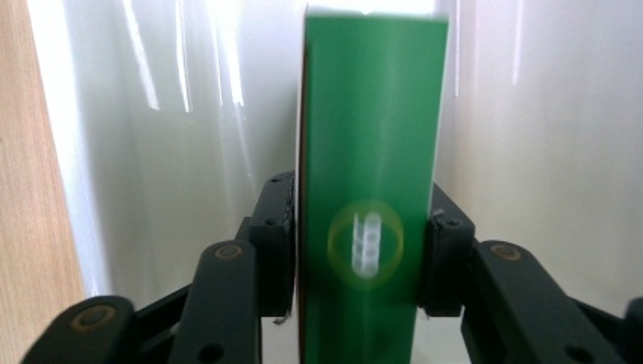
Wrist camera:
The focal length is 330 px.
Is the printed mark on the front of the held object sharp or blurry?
Blurry

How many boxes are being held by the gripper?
One

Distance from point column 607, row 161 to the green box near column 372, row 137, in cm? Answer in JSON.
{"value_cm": 24.7}

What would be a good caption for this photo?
A black robotic gripper holds a green box over a pale, shiny bin.

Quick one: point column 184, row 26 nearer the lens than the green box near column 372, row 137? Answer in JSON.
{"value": false}

